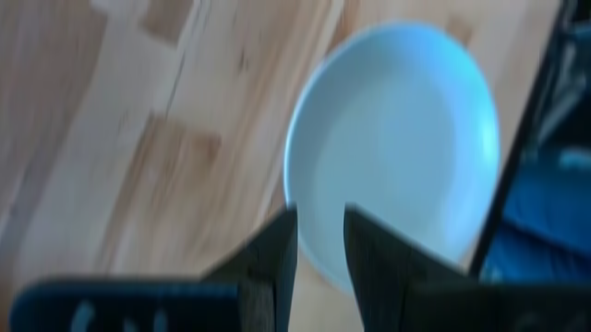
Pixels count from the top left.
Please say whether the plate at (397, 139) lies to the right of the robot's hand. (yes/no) Yes.
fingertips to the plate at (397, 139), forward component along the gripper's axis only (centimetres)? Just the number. 13.7
